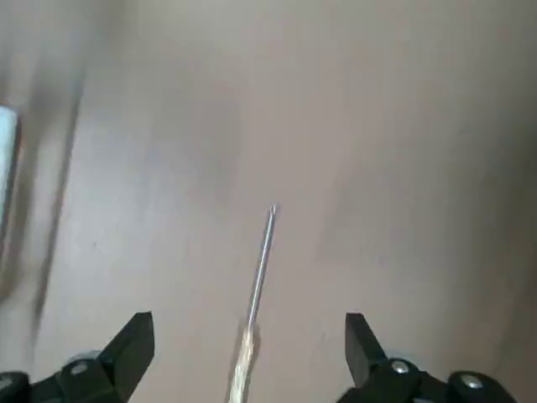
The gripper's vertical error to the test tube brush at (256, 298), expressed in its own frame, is 4 cm down.
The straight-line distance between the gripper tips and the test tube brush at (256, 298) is 12 cm.
